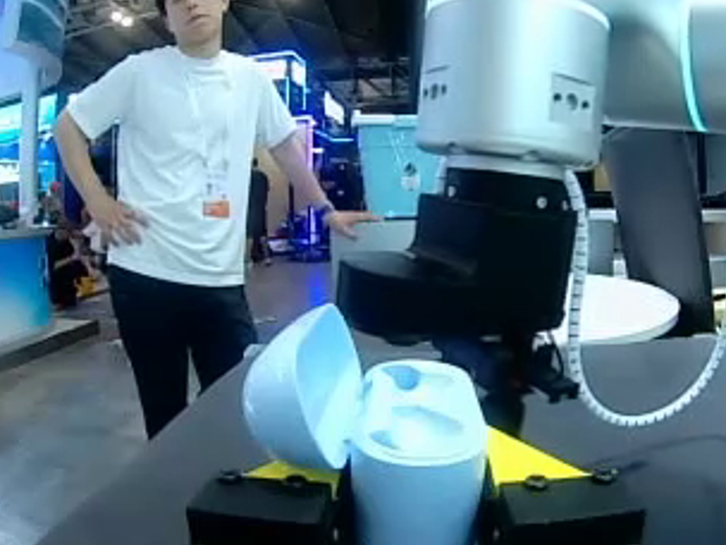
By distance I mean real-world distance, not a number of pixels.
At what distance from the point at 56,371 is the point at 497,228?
2.92m

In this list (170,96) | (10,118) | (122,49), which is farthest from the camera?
(122,49)

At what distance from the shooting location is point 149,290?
3.569 feet

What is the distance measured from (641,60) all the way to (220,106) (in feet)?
3.42

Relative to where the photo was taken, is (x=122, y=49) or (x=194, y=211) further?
(x=122, y=49)

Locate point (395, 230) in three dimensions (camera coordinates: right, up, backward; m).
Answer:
(0.093, 0.121, -1.455)

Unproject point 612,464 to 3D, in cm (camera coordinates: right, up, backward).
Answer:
(18.9, -15.4, -33.7)

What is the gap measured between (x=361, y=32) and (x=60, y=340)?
508.2 centimetres

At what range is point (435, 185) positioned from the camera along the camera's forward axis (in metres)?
1.52

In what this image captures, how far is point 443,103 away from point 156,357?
1092 millimetres

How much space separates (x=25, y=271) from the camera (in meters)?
2.65

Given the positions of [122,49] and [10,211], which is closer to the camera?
[10,211]

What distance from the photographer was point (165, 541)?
0.905 ft

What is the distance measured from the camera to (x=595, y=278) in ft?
4.15

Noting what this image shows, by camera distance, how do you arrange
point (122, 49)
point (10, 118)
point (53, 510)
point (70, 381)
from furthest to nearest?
point (122, 49) → point (10, 118) → point (70, 381) → point (53, 510)

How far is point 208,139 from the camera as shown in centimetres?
108.9

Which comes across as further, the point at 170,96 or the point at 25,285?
the point at 25,285

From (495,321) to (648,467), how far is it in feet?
0.73

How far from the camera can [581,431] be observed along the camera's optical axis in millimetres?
403

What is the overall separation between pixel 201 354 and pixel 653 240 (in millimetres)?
1142

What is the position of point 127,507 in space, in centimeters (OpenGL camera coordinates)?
(-17.4, -17.1, -30.9)

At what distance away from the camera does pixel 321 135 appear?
5.56 m

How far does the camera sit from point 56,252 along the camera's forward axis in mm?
3710
